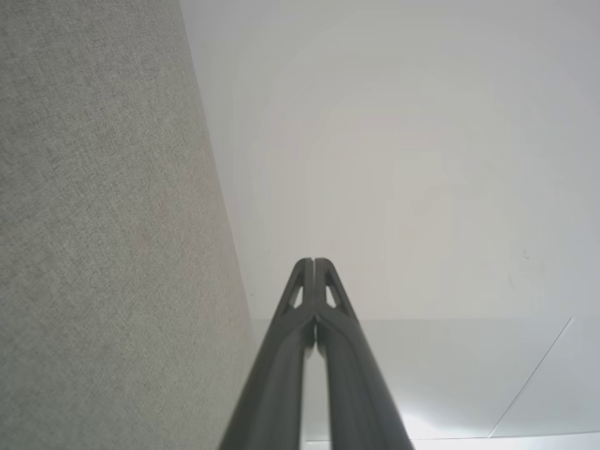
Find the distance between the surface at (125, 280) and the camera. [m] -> 0.221 m
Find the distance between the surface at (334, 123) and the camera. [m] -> 0.522 m
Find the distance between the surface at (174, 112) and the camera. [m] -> 0.295 m
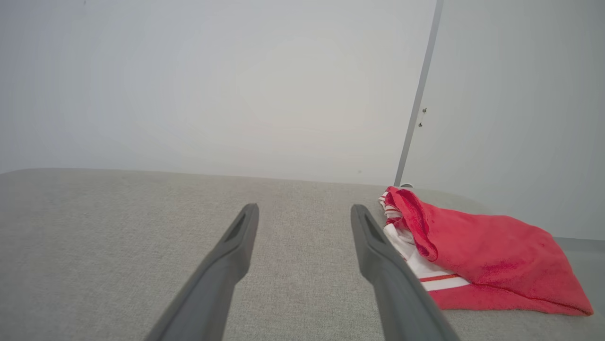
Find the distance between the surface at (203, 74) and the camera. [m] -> 0.549 m
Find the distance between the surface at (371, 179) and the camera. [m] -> 0.649 m
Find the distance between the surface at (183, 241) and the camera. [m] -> 0.287 m
